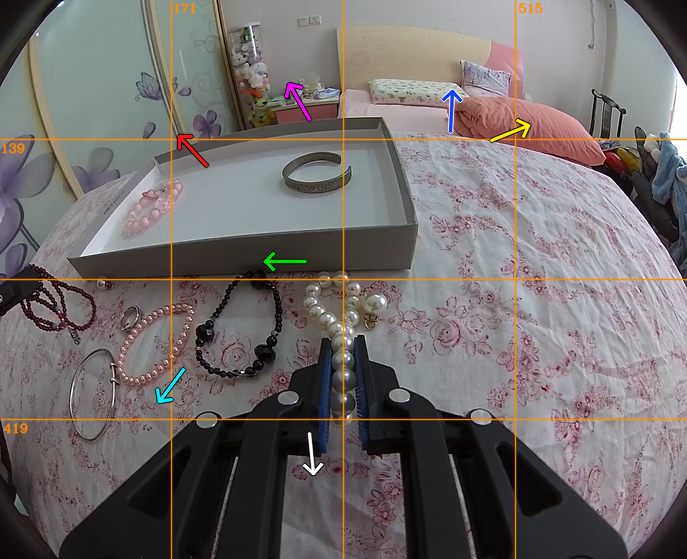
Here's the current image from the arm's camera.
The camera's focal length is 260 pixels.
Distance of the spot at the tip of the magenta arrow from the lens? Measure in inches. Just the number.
65.5
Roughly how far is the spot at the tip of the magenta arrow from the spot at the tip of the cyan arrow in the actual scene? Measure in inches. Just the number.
89.3
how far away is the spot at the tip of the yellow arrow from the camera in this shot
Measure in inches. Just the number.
28.6
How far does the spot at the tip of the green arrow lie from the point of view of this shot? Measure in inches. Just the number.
6.1
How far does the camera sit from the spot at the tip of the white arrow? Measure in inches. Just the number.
3.6
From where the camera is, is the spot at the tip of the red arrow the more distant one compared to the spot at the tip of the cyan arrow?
Yes
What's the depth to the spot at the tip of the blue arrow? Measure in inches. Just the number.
52.3
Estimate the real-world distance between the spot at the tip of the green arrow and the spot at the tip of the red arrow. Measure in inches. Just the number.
63.8
